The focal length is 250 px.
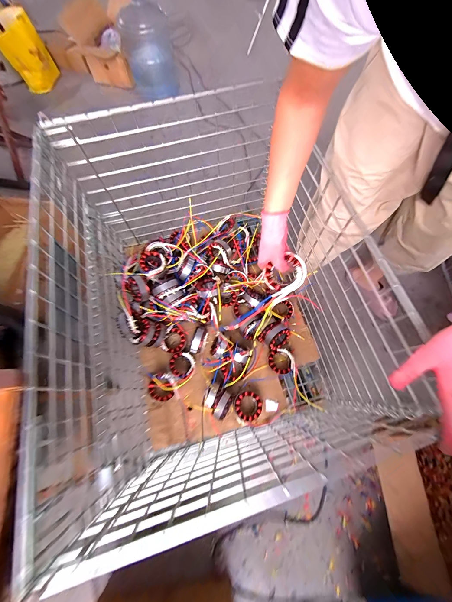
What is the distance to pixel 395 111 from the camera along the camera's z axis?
1.366 ft

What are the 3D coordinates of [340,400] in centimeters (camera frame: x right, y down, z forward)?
(34.4, 30.0, 75.1)

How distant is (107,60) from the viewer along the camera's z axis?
1.389m

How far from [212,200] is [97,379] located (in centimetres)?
67.5

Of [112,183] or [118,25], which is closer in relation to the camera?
[112,183]

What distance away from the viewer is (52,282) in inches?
18.43

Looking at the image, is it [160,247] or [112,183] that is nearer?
[112,183]

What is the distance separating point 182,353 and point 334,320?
470mm

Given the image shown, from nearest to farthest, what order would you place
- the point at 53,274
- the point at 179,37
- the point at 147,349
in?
1. the point at 53,274
2. the point at 147,349
3. the point at 179,37

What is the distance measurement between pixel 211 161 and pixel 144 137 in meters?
0.205

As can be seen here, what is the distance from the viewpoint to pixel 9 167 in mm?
1414

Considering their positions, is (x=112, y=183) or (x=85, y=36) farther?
(x=85, y=36)

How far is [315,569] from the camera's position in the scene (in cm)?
77.0

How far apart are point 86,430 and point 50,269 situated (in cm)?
31.9

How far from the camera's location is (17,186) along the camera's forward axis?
1.278 m

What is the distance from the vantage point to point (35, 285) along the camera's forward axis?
424 mm

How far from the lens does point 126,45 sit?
125.2cm

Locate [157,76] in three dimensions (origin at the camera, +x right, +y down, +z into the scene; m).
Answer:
(-0.406, -1.331, 1.422)

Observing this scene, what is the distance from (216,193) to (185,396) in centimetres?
69.7

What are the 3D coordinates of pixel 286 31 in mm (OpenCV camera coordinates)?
(60, -264, 233)

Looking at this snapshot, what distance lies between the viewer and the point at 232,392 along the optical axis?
0.762 m

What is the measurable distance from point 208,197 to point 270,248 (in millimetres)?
478

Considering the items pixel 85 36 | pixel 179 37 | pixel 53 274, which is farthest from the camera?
pixel 179 37
